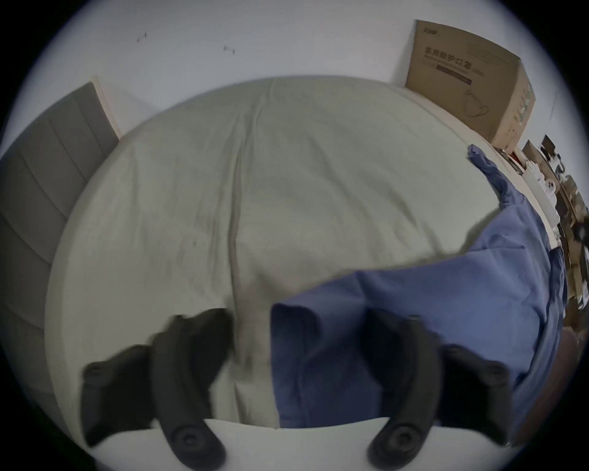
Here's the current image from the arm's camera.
Estimate depth: the spot at pixel (321, 245).
[A] 12.1 centimetres [B] 21.5 centimetres [C] 38.2 centimetres [D] 6.8 centimetres
Answer:
A
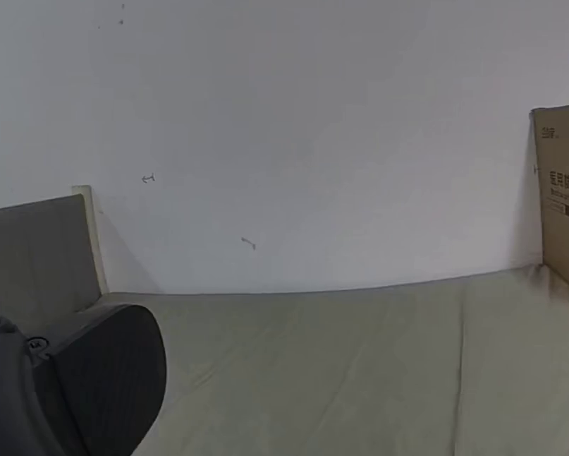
Estimate depth: the spot at pixel (72, 10).
[A] 128.3 centimetres [B] 60.1 centimetres [C] 28.2 centimetres [D] 13.2 centimetres
Answer:
A
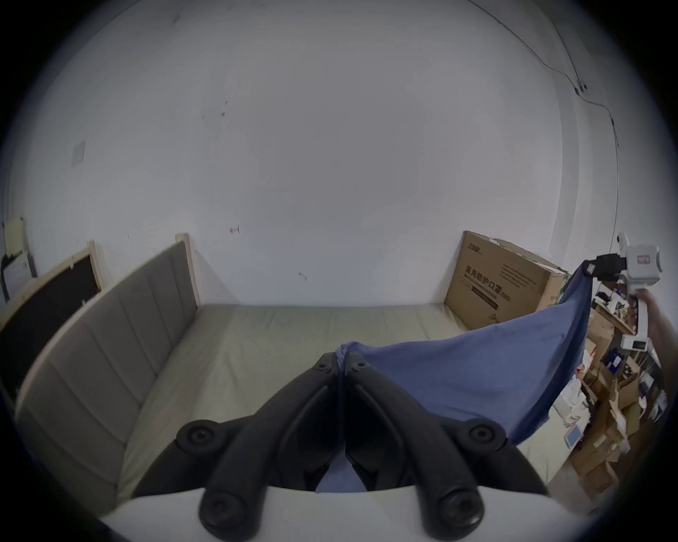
Estimate depth: the spot at pixel (444, 217).
[A] 98.5 centimetres [B] 425.2 centimetres [C] 204.7 centimetres
Answer:
A
